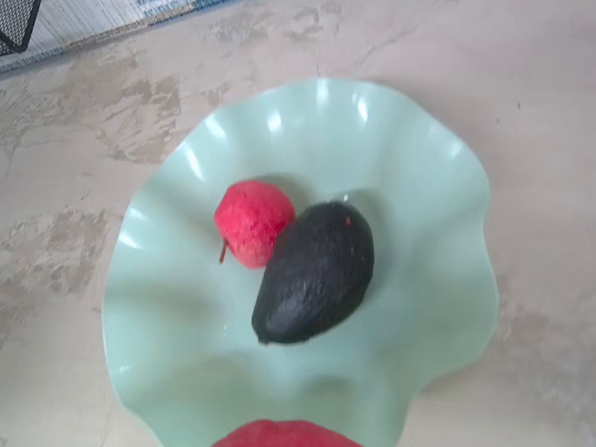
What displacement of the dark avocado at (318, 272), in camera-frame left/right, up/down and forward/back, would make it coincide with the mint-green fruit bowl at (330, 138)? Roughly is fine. right 1cm / up 8cm / forward 5cm
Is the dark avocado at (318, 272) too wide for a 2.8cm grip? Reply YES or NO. YES
